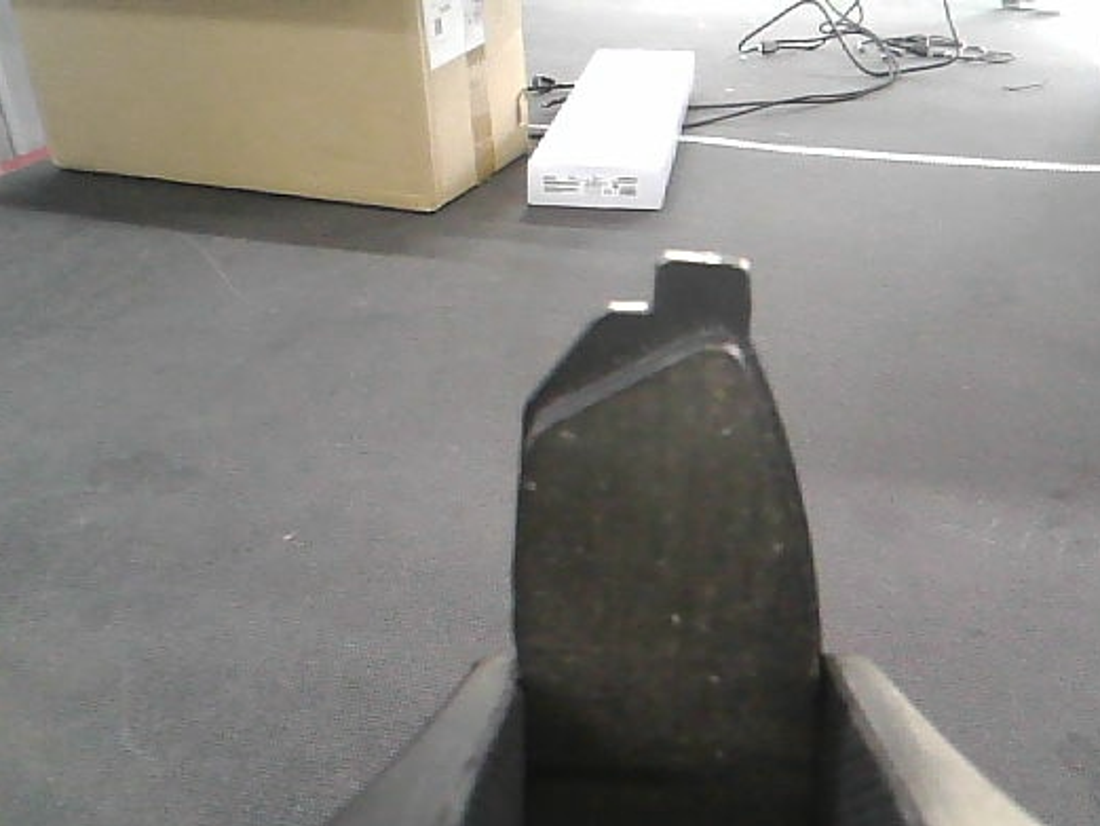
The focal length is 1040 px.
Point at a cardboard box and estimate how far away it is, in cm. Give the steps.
Pixel: (340, 100)
Edge pixels: (41, 105), (522, 105)
Size in pixels = 522 - 41 = 481 px
True size ≈ 49.7 cm
Distance from the camera = focal length * true size / size in pixels = 1040 * 49.7 / 481 = 107.5 cm
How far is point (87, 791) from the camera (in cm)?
42.7
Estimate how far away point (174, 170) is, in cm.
109.6
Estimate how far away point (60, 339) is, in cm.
78.9
